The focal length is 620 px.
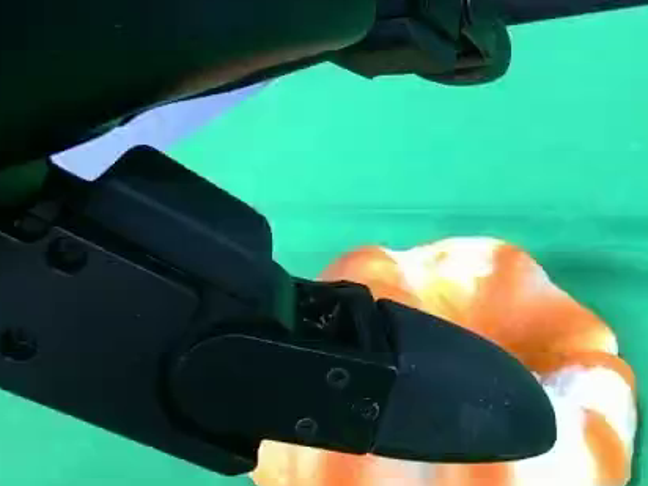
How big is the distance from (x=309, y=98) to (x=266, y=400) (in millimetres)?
484

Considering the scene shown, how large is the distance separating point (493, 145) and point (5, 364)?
0.283 metres

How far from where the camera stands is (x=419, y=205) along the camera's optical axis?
0.294m

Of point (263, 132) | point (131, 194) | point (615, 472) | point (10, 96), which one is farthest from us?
point (263, 132)

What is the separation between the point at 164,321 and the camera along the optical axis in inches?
3.30

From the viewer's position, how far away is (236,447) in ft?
0.305

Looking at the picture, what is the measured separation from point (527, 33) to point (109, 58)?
49.7 centimetres

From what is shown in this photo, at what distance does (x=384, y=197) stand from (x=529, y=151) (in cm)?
7.7

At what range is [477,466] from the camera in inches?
4.84

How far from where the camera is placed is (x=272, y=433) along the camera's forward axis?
91 millimetres

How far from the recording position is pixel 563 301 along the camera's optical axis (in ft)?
0.573

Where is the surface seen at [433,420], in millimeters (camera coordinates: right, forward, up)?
(17, 95, -27)

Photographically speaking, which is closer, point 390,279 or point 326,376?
point 326,376

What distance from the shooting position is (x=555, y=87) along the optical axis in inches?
14.42

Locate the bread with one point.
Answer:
[505,469]

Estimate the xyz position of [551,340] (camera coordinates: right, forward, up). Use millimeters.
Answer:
(61, 163, -26)

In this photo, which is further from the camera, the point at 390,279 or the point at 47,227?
the point at 390,279

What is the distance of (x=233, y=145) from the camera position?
1.623 feet
